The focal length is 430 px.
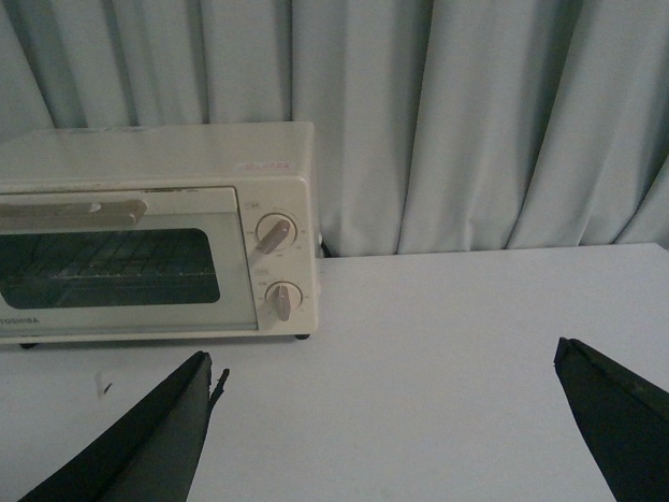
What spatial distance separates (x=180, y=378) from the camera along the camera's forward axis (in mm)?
85

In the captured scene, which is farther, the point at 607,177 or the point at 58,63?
the point at 607,177

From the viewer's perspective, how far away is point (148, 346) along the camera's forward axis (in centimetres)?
48.3

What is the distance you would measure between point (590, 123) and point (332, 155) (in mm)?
330

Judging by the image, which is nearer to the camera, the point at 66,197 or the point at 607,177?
the point at 66,197

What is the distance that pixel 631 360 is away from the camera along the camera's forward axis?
46.1 centimetres

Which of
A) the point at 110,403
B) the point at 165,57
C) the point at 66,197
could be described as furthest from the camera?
the point at 165,57

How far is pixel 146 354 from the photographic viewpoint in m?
0.473

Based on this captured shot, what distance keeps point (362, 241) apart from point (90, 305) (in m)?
0.363

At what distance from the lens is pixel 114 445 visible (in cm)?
6.9

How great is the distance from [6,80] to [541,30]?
2.009ft

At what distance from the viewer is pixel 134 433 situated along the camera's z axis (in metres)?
0.071

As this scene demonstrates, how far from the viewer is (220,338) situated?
49.7 centimetres

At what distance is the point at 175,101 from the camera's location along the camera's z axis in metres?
0.504

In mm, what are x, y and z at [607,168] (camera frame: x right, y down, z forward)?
(375, -114, 587)

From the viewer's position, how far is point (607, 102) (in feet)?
1.731

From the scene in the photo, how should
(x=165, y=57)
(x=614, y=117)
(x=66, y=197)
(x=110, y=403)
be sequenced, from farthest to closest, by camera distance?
1. (x=614, y=117)
2. (x=165, y=57)
3. (x=110, y=403)
4. (x=66, y=197)

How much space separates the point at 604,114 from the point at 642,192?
0.557 feet

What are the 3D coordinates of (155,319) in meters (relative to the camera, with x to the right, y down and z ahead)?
(-0.189, 0.073, 0.448)

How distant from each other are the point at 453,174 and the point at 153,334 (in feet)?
1.398

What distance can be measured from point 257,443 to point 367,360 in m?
0.147

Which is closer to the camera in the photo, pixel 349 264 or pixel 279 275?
pixel 279 275

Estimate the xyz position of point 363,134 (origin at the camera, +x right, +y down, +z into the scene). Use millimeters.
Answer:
(37, -149, 554)
